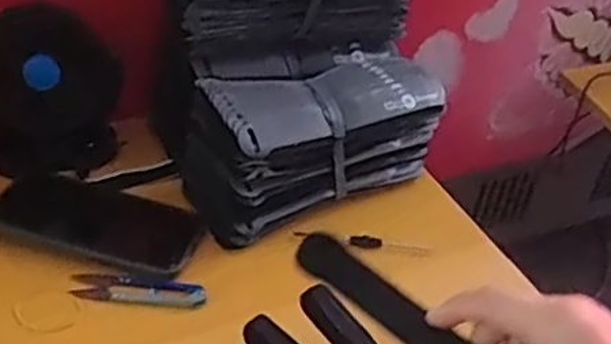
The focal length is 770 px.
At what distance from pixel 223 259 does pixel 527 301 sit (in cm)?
28.4

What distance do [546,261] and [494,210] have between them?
0.35m

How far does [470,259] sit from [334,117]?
0.16m

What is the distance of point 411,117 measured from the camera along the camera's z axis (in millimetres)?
656

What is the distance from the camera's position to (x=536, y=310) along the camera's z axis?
380mm

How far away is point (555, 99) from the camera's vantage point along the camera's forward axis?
1.02 m

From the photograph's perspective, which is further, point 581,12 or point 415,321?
point 581,12

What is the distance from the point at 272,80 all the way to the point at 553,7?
1.367 ft

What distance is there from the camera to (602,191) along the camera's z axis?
127.3cm

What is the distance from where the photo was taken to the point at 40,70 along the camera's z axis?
621 mm

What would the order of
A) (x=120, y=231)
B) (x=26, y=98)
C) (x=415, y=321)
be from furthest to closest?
(x=120, y=231) → (x=26, y=98) → (x=415, y=321)

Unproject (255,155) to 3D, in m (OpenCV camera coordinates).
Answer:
(-0.038, -0.012, 0.576)

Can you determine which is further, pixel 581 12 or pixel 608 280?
pixel 608 280

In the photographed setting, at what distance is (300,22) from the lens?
65.7 cm

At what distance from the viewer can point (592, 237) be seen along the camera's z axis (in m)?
1.50

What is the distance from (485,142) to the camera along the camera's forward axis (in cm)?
101.8

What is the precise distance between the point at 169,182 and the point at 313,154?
0.445 feet

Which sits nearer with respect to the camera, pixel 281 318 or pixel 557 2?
pixel 281 318

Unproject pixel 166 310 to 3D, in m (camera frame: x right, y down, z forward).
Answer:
(-0.102, 0.102, 0.559)

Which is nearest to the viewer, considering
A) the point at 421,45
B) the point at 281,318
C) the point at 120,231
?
the point at 281,318

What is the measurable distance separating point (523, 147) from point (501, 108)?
0.08m

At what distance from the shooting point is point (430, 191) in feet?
2.27

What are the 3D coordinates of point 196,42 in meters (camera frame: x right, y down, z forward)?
(-0.090, -0.106, 0.638)
